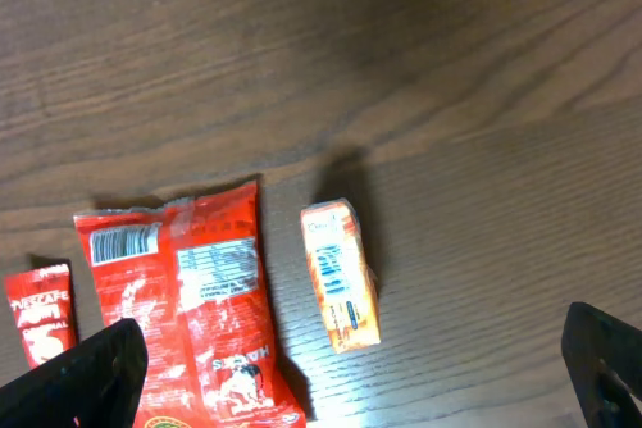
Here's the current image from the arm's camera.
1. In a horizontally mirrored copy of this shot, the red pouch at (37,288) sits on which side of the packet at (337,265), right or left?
right
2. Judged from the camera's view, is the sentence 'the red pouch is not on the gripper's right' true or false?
true
